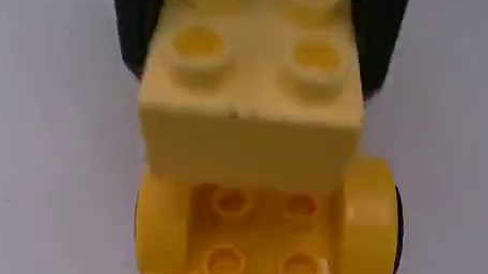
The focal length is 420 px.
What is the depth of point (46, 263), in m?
0.114
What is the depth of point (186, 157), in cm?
6.3
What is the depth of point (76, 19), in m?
0.174
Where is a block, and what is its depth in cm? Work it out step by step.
Position in the image: (251, 100)
Edges: (145, 67), (360, 83)
Apparent size = √((360 − 145)² + (83 − 67)²) = 216 px
True size ≈ 3.0 cm
Depth = focal length × true size / apparent size = 420 × 3.0 / 216 = 5.8 cm
